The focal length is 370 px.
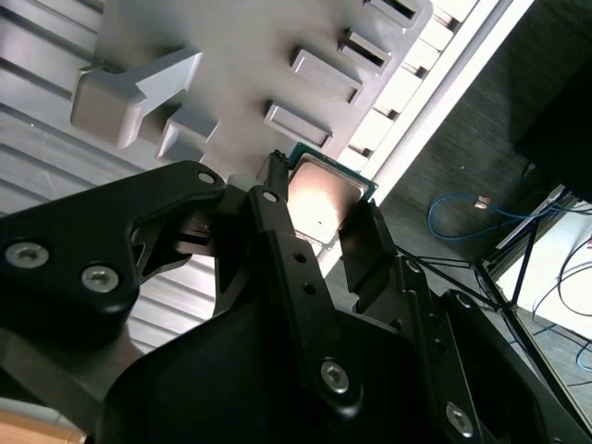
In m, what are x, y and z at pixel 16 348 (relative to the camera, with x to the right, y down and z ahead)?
(-0.047, 0.021, 0.060)

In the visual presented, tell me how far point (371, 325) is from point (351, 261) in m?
0.056

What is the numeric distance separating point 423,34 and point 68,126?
0.314 metres

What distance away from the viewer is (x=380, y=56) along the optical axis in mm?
265

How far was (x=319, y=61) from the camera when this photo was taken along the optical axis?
278 mm

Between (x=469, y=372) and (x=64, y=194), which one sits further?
(x=64, y=194)

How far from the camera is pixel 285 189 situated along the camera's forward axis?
12.6cm

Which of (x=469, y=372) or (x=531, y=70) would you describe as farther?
(x=531, y=70)

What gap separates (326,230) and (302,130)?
0.172 metres

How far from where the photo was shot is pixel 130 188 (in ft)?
0.290

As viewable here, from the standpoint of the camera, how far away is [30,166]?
35.1cm

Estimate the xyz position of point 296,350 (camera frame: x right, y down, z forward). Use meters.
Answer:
(0.000, 0.023, 0.065)

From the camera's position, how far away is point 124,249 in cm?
7.2

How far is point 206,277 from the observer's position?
41.7cm

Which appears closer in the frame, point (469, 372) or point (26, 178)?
point (469, 372)

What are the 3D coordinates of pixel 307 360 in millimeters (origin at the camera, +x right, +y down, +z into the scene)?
(2, 24, 63)

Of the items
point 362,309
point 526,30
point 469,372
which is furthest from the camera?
point 526,30

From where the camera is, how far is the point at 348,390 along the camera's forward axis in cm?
6.2

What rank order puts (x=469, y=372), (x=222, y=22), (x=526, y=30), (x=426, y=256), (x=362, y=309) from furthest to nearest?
(x=426, y=256)
(x=526, y=30)
(x=222, y=22)
(x=362, y=309)
(x=469, y=372)

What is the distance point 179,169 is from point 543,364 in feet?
3.870

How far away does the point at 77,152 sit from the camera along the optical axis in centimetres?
34.2

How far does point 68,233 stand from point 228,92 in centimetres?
25.9

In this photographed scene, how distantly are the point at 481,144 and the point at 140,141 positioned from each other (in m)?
1.161
